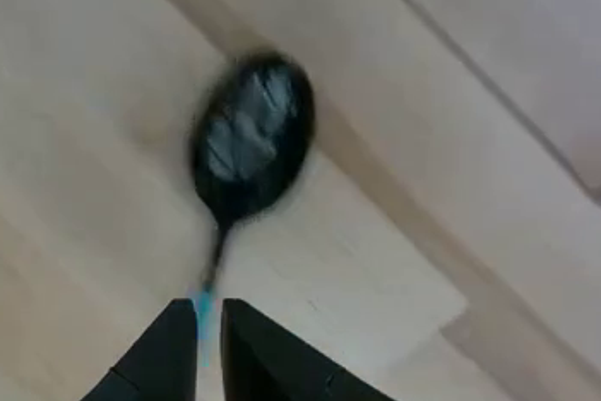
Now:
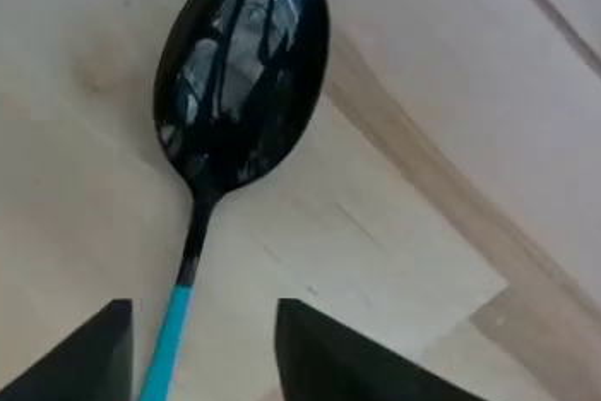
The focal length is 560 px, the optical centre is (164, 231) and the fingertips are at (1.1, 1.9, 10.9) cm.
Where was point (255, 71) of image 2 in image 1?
[255, 143]
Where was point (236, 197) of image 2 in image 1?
[247, 225]
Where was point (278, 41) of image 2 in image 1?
[270, 127]
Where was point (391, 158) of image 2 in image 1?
[374, 201]
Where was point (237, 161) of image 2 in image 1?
[245, 198]
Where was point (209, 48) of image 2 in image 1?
[222, 126]
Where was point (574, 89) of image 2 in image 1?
[519, 153]
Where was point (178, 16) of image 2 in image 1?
[204, 94]
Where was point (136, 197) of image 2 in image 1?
[172, 222]
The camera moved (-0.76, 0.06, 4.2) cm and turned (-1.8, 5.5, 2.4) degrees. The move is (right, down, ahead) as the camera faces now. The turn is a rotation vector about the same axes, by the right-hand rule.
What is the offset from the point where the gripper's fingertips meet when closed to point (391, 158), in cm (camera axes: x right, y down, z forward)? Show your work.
Same point in image 1: (374, 201)
Lens distortion: small
Without the rotation = (374, 201) rotated by (1.8, -5.5, -2.4) degrees = (313, 177)
Shift in x = 313 - 391 = -78 px
Pixels from centre = 313 - 164 = 149 px
Depth = (focal length * move right - pixels from centre * move ahead) / shift = (560 * (-0.76) - 149 * 4.2) / (-78) = (-425.6 - 625.8) / (-78) = -1051.4 / (-78) = 13.5 cm
Right of the camera = (x - centre x) * depth / focal length = (391 - 164) * 13.5 / 560 = 5.5 cm
Down from the camera = (y - centre y) * depth / focal length = (158 - 231) * 13.5 / 560 = -1.8 cm
From the fingertips = (right, down, depth) - fingertips = (5.5, -1.8, 13.5) - (1.1, 1.9, 10.9) = (4.4, -3.7, 2.6) cm
Is that point where the fingertips would close? no
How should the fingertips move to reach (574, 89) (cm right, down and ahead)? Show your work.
Same point in image 1: (519, 153)
Lens distortion: small
Without the rotation = (519, 153) rotated by (1.8, -5.5, -2.4) degrees = (446, 127)
Shift in x = 446 - 574 = -128 px
Pixels from centre = 446 - 164 = 282 px
Depth = (focal length * move right - pixels from centre * move ahead) / shift = (560 * (-0.76) - 282 * 4.2) / (-128) = (-425.6 - 1184.4) / (-128) = -1610 / (-128) = 12.6 cm
Right of the camera ≈ 9.4 cm
Down from the camera ≈ -3.2 cm
From the fingertips = (right, down, depth) - fingertips = (9.4, -3.2, 12.6) - (1.1, 1.9, 10.9) = (8.3, -5.1, 1.7) cm
Is that point where the fingertips would close? no
